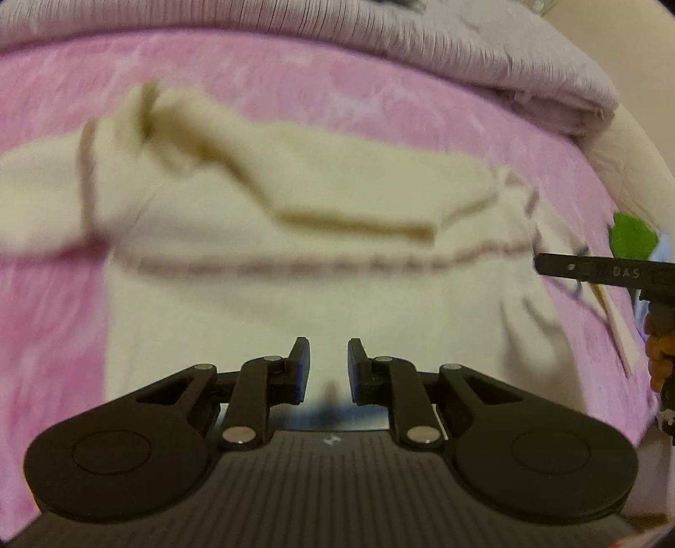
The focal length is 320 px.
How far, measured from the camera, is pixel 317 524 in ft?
0.129

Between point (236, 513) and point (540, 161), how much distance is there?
724 millimetres

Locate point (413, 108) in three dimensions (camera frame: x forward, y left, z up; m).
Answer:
(0.416, -0.118, 0.258)

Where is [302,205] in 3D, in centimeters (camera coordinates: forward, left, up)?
(24.9, 2.6, 6.0)

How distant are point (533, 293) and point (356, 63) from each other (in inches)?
17.18

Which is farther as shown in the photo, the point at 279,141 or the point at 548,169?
the point at 548,169

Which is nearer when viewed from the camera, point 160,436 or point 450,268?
point 160,436

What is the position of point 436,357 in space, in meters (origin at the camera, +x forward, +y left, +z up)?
(0.226, -0.078, -0.060)

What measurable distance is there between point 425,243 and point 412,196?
0.061 m

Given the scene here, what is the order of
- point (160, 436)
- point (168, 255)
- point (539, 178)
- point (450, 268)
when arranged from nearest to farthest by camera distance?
point (160, 436), point (168, 255), point (450, 268), point (539, 178)

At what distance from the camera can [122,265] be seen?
0.184 m

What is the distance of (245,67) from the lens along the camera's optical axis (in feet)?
1.097

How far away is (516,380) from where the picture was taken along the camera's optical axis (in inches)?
9.70

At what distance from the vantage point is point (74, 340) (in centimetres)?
14.9

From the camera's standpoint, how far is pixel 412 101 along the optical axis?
0.426m

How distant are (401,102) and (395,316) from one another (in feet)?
1.141

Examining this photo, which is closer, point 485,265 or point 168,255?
point 168,255

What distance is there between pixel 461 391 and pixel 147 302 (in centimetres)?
18.5

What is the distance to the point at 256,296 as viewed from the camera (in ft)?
0.673

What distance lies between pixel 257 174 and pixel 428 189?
18.7cm

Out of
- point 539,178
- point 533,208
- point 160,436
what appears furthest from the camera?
point 539,178

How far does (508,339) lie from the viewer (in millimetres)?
265

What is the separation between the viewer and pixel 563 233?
424mm
